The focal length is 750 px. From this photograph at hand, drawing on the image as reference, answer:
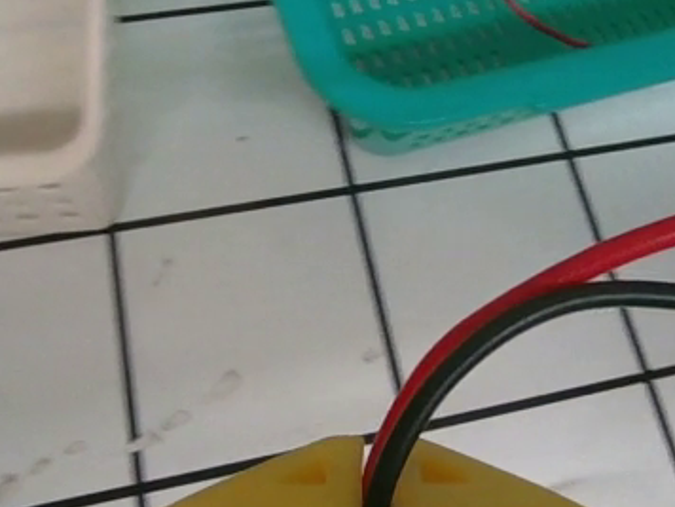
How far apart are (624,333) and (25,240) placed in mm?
244

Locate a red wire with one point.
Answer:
(660,232)

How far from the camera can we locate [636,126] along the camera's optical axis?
339 mm

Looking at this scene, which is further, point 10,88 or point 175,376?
point 10,88

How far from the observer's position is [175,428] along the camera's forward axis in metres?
0.280

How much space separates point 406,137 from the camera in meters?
0.287

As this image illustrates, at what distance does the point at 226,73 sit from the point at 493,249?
140mm

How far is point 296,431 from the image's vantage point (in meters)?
0.283

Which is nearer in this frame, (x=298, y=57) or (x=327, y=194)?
(x=298, y=57)

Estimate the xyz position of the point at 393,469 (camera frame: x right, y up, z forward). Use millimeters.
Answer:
(6, -21, 76)

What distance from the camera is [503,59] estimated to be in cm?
34.1

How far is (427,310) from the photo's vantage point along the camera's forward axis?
302 mm

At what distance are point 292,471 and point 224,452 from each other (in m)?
0.205

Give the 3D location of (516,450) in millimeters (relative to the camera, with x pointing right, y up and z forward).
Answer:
(68, -74, 288)

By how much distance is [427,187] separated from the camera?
32.0 cm

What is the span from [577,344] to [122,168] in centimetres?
20.0

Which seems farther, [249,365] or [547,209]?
[547,209]

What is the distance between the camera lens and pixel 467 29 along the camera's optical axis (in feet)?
1.130
